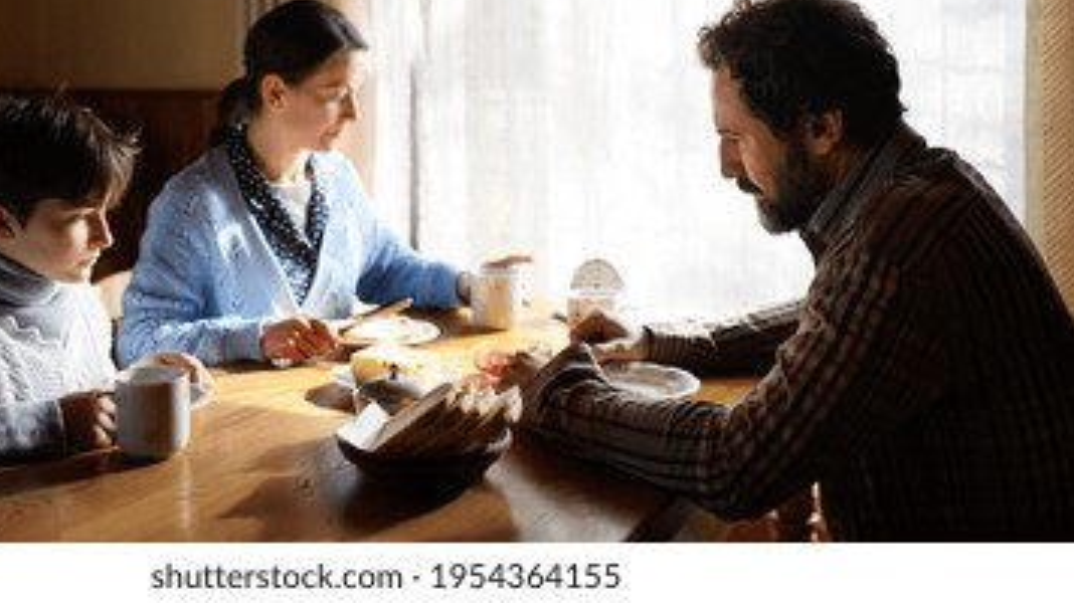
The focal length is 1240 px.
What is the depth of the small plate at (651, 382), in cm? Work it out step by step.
Edges: (603, 371), (700, 388)
Real span: about 12.4 cm
Span in pixels = sqrt((700 - 603)^2 + (388 - 371)^2) = 98 px
Distance = focal length * real span / span in pixels = 1240 * 12.4 / 98 = 156.9 cm
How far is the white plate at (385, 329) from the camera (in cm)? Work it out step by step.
Edges: (343, 336), (439, 334)
Real span: about 14.2 cm
Span in pixels = sqrt((439 - 343)^2 + (336 - 334)^2) = 96 px
Distance = focal length * real span / span in pixels = 1240 * 14.2 / 96 = 183.4 cm
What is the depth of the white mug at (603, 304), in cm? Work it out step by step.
Edges: (566, 309), (629, 304)
Real span: about 9.1 cm
Span in pixels = sqrt((629 - 566)^2 + (309 - 304)^2) = 63 px
Distance = focal length * real span / span in pixels = 1240 * 9.1 / 63 = 179.1 cm
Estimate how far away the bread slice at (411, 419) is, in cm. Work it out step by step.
Edges: (371, 450), (451, 382)
Real span: about 10.0 cm
Span in pixels = sqrt((451 - 371)^2 + (450 - 382)^2) = 105 px
Distance = focal length * real span / span in pixels = 1240 * 10.0 / 105 = 118.1 cm
